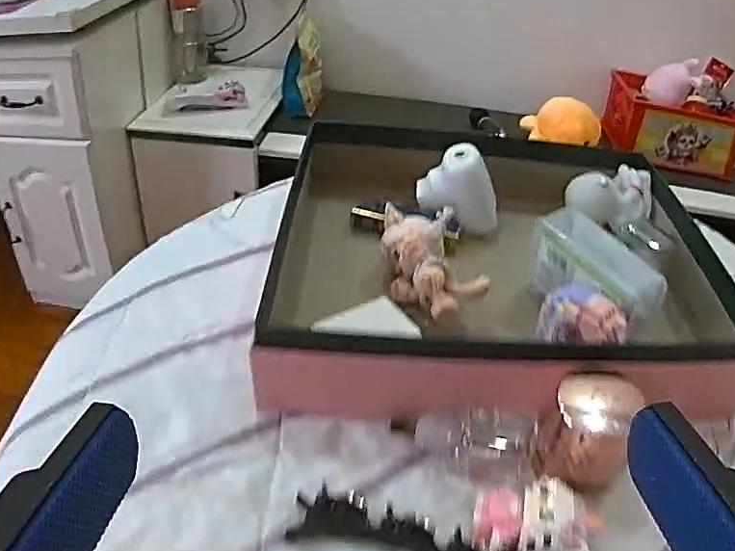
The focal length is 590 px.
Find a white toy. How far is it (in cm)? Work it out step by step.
Location: (463, 187)
Edges: (444, 155), (465, 231)
Size in the image = √((465 - 444)² + (231 - 155)²) = 79 px
Real size ≈ 5.7 cm
Depth = focal length × real size / size in the image = 590 × 5.7 / 79 = 42.6 cm
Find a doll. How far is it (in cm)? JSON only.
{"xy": [409, 243], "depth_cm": 34.5}
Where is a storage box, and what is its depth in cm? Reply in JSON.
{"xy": [688, 139], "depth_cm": 123.1}
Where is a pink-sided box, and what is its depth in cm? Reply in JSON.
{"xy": [698, 352], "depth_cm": 27.0}
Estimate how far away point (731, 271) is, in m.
0.419
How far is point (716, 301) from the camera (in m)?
0.331
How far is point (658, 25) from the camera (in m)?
1.302
